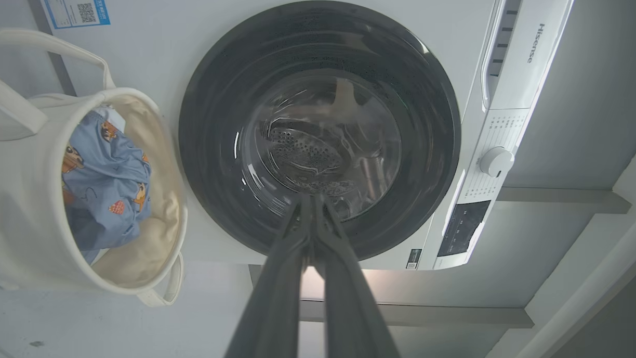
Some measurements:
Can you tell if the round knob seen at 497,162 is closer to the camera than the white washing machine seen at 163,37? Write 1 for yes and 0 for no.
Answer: 0
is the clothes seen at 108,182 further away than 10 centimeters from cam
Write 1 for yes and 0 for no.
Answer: 1
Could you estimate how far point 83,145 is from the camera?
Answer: 32.0 centimeters
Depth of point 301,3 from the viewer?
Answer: 32.2 centimeters
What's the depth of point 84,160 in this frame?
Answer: 31.8 centimeters
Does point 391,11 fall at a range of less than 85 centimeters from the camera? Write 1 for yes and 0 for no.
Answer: 1
